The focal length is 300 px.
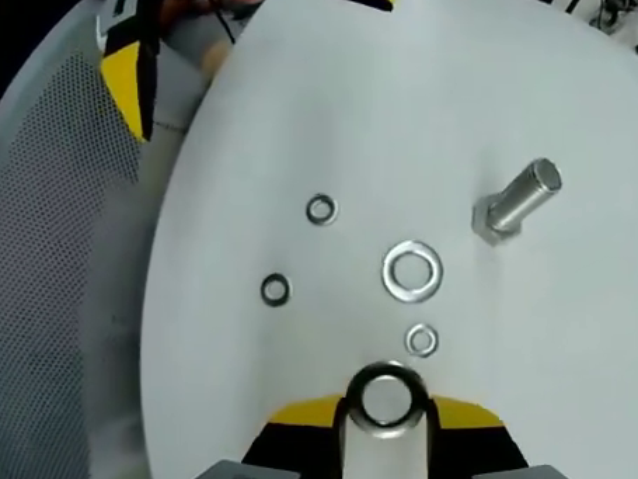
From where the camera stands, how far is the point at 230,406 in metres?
0.157

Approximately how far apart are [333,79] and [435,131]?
92 mm

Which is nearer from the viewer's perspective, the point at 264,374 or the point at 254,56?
the point at 264,374

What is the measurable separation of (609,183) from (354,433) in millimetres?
281

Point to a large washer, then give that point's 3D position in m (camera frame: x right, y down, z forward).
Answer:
[386,399], at (0.035, 0.089, 0.145)

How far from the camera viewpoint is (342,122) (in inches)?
7.89

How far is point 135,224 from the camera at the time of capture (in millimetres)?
207

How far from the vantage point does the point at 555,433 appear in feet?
0.385

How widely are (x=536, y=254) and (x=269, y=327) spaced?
6.87 inches

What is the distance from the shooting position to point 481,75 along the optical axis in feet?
0.665

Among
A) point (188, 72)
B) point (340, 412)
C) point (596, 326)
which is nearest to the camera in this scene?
point (340, 412)

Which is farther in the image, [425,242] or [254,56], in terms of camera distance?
[254,56]

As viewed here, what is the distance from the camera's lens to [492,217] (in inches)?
5.84

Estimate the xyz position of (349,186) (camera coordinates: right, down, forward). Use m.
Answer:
(0.019, -0.034, 0.185)

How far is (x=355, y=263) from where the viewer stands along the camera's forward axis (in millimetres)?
170

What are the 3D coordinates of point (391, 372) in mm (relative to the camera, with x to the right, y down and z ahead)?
(31, 59, 119)

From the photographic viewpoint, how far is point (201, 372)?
6.50 inches

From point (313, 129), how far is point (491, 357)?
18.9 centimetres
